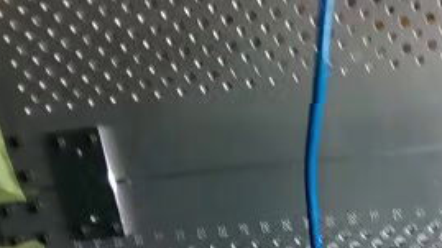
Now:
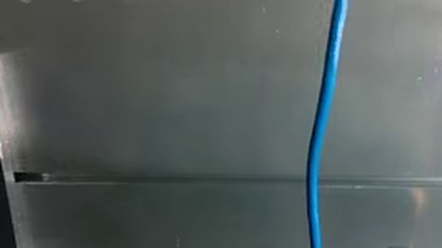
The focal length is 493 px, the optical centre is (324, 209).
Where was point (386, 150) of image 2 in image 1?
[280, 150]
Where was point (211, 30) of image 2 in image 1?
[198, 108]
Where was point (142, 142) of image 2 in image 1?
[173, 159]
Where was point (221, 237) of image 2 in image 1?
[213, 199]
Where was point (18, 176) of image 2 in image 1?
[118, 182]
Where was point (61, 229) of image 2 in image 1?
[140, 204]
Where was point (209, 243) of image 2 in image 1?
[208, 202]
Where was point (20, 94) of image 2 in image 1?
[116, 144]
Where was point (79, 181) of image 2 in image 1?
[146, 181]
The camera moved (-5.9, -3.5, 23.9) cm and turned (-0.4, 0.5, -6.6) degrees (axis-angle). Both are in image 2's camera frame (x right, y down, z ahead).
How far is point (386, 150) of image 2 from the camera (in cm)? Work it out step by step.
Match in image 1: (280, 150)
Lens distortion: small
With the camera's turn undone = (280, 150) rotated by (0.4, -0.5, 6.6) degrees = (283, 142)
Parallax in x = 283 - 386 = -103 px
Pixels from centre = 283 - 324 = -41 px
Depth = (focal length * move right - pixels from centre * move ahead) / parallax = (493 * (-5.9) - (-41) * 23.9) / (-103) = (-2908.7 - (-979.9)) / (-103) = -1928.8 / (-103) = 18.7 cm
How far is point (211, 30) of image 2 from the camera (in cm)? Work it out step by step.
Match in image 1: (198, 108)
Lens distortion: small
With the camera's turn undone = (198, 108) rotated by (0.4, -0.5, 6.6) degrees = (206, 90)
Parallax in y = 90 - 30 = 60 px
Pixels from centre = 90 - 209 = -119 px
Depth = (focal length * move down - pixels from centre * move ahead) / parallax = (493 * (-3.5) - (-119) * 23.9) / 60 = (-1725.5 - (-2844.1)) / 60 = 1118.6 / 60 = 18.6 cm
